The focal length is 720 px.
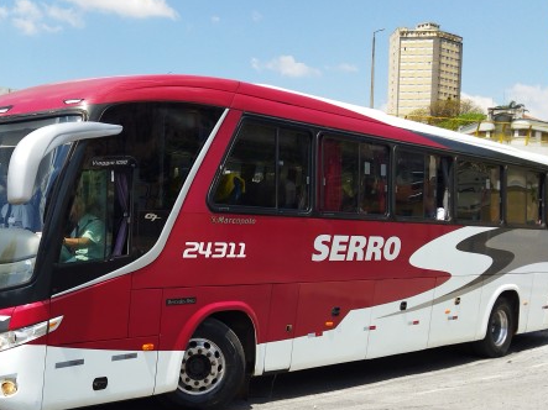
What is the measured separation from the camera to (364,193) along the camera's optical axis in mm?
9206

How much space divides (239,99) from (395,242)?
3288 millimetres

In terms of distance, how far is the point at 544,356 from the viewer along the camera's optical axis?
12.3 meters

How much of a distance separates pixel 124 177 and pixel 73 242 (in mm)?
789

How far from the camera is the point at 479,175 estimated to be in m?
11.5

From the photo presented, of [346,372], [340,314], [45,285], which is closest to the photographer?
[45,285]

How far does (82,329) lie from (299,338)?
2947mm

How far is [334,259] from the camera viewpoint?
8734 mm

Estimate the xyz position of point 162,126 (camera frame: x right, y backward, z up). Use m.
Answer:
(-1.07, -6.89, 0.75)

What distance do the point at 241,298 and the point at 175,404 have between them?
1.28 m

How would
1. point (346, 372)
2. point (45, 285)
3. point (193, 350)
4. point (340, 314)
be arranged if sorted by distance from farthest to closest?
point (346, 372)
point (340, 314)
point (193, 350)
point (45, 285)

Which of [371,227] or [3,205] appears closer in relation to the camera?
[3,205]

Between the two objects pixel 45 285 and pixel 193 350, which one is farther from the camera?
pixel 193 350

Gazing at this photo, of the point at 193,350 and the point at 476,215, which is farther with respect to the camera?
the point at 476,215

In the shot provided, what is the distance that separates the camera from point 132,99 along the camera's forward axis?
6.64 metres

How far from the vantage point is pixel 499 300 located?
12.2 m

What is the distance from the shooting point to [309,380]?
31.4ft

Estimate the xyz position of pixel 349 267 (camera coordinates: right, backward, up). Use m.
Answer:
(0.92, -8.95, -0.77)

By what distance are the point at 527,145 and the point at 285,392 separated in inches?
1441

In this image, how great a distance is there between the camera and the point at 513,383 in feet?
32.5

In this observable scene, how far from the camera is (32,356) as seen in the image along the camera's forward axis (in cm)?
575

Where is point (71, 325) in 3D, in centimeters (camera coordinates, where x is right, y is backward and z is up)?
(-172, -602, -102)

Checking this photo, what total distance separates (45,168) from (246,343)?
2.95 meters
